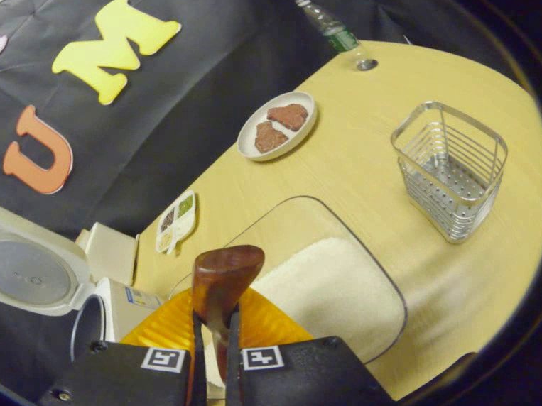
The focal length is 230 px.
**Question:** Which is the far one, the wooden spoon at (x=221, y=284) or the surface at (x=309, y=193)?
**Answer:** the surface at (x=309, y=193)

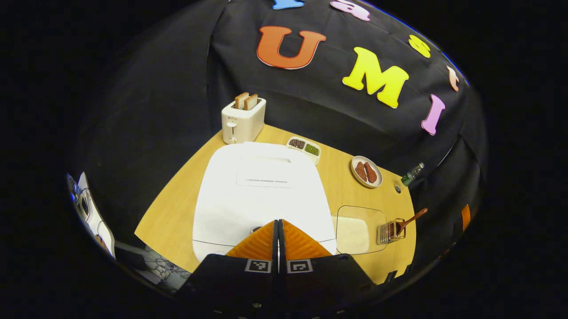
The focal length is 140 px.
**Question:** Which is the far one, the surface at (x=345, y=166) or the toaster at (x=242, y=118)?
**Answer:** the surface at (x=345, y=166)

